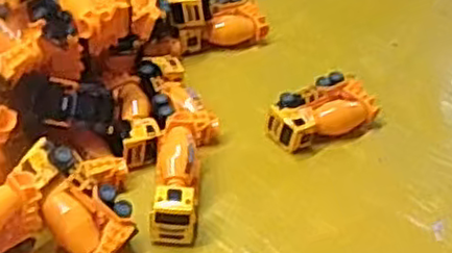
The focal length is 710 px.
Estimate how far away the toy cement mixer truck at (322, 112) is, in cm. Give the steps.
Opposite edges: (267, 135), (375, 99)
Real span ≈ 10.7 cm
Apparent span = √((375 - 267)² + (135 - 99)²) = 114 px
Depth = focal length × real span / apparent span = 710 × 10.7 / 114 = 66.6 cm
